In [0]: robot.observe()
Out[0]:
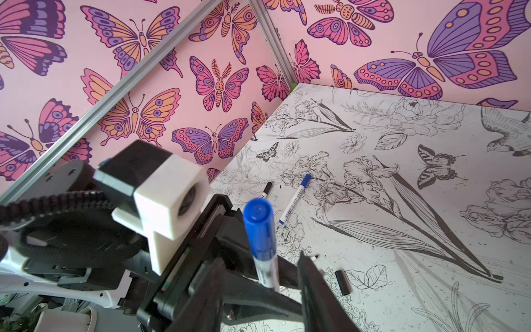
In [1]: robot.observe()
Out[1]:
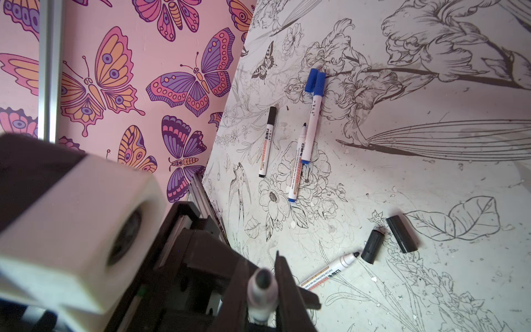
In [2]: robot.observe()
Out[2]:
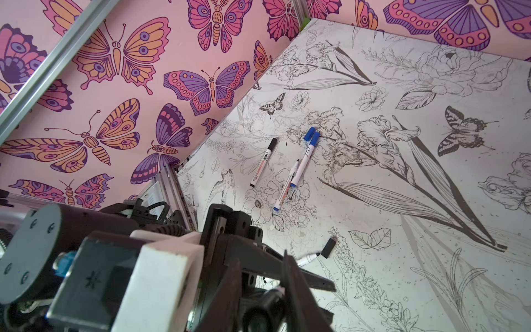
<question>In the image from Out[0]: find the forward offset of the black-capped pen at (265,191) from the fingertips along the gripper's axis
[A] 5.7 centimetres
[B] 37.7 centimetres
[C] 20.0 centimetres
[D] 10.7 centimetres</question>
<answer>[B] 37.7 centimetres</answer>
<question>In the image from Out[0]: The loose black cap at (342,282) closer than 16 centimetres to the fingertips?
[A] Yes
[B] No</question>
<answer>[B] No</answer>
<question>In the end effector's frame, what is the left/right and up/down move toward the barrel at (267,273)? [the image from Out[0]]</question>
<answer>Right 0.5 centimetres, down 1.6 centimetres</answer>
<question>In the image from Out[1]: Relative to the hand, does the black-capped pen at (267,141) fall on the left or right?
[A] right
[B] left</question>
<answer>[A] right</answer>
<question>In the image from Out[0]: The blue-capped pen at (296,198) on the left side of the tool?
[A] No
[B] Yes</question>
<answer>[A] No</answer>
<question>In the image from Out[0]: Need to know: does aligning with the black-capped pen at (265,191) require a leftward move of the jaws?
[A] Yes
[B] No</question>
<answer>[B] No</answer>
